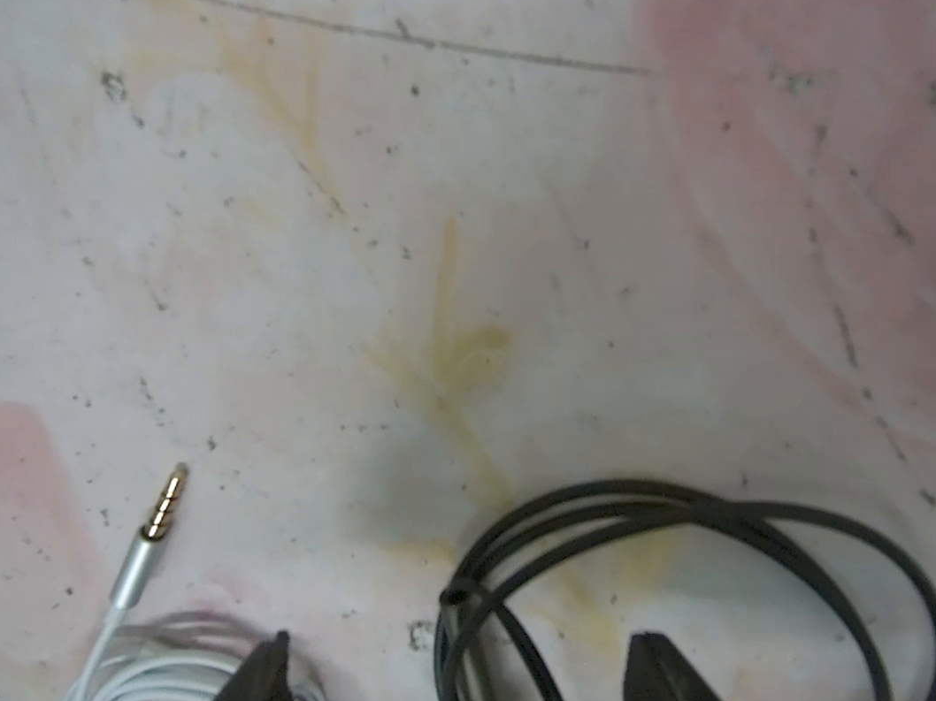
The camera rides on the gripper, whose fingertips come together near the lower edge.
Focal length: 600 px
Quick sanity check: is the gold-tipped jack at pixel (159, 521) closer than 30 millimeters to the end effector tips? No
